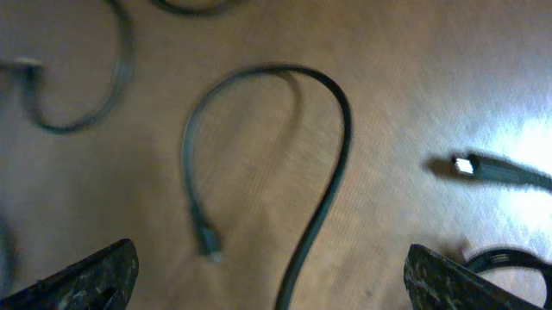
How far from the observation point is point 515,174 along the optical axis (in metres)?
0.17

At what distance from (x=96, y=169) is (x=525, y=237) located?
0.32 m

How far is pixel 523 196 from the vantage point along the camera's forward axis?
0.557ft

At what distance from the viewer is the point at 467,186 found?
0.582 ft

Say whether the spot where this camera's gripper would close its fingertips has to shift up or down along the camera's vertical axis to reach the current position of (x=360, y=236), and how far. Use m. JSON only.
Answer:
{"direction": "down", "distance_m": 0.021}

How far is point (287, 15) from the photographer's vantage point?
0.22 metres

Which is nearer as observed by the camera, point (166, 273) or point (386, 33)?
point (386, 33)

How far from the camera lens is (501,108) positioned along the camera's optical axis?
0.580ft

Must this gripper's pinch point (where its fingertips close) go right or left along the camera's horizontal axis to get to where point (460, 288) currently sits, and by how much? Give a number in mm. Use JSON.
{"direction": "right", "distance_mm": 46}

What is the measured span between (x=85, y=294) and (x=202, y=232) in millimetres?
148

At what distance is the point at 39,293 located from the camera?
5.9cm

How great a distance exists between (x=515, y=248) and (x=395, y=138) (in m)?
0.10

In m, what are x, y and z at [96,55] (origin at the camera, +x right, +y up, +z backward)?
(-0.164, 0.091, -0.256)

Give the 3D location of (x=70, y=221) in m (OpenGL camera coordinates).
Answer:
(-0.180, -0.060, -0.245)

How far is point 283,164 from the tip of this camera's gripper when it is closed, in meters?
0.12

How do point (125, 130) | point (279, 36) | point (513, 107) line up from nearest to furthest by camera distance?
point (513, 107), point (279, 36), point (125, 130)

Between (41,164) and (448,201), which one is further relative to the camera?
(41,164)

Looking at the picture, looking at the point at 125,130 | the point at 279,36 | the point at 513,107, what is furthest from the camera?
the point at 125,130

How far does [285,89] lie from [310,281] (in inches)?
5.47

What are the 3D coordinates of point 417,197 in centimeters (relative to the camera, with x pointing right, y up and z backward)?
(9.5, -2.9, -18.3)

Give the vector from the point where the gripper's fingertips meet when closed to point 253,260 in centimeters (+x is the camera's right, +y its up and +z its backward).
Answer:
(-1.5, -4.3, -11.0)

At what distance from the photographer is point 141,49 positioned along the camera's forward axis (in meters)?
0.24

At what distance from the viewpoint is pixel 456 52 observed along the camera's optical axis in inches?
7.34

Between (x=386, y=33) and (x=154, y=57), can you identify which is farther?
(x=154, y=57)

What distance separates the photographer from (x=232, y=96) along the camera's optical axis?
22.0cm

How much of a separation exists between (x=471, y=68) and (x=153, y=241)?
0.26m

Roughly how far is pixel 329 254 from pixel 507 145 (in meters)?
0.13
